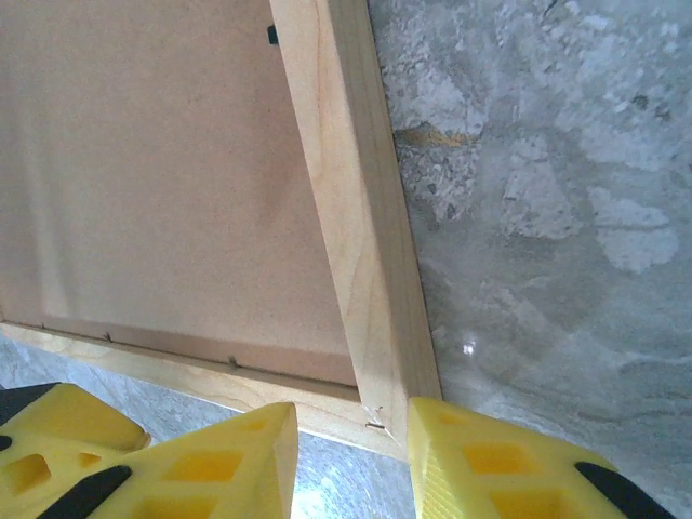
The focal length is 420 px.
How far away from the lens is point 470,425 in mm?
76

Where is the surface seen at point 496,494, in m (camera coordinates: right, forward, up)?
(0.021, 0.058, -0.033)

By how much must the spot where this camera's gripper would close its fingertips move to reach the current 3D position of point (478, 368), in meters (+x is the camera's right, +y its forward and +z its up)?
(0.030, 0.008, 0.009)

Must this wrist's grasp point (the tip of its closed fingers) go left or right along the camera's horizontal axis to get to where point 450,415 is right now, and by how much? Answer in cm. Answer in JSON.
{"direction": "right", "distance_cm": 1.9}

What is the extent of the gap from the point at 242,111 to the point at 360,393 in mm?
83

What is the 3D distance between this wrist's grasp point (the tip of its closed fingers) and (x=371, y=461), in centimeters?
5.1

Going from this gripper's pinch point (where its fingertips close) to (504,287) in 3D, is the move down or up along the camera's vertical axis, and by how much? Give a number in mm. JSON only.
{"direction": "up", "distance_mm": 30}

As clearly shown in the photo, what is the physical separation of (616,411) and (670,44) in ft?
0.219

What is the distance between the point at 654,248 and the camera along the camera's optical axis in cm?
7.3

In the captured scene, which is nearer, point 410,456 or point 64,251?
point 410,456

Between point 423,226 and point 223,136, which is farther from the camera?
point 223,136

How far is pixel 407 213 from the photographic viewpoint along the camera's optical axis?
0.100 metres

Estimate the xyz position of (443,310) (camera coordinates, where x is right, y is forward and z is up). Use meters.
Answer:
(0.023, 0.103, -0.012)

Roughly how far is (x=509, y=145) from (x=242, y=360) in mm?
114

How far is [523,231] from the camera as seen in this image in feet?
0.281

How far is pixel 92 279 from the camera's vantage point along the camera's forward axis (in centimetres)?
22.1

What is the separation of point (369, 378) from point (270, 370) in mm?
50

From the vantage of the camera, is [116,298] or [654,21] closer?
[654,21]

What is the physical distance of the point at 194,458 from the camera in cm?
7.1

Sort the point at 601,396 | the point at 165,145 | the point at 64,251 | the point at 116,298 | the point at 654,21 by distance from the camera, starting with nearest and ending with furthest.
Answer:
the point at 654,21 → the point at 601,396 → the point at 165,145 → the point at 116,298 → the point at 64,251

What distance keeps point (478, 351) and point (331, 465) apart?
8.0cm

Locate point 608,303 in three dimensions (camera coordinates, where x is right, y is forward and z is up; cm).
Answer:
(5.0, 8.0, -0.8)

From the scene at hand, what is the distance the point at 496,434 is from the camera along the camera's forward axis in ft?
0.240

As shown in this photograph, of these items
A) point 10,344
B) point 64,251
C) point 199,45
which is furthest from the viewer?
point 10,344

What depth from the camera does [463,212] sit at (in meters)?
0.093

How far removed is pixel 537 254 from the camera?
0.280 ft
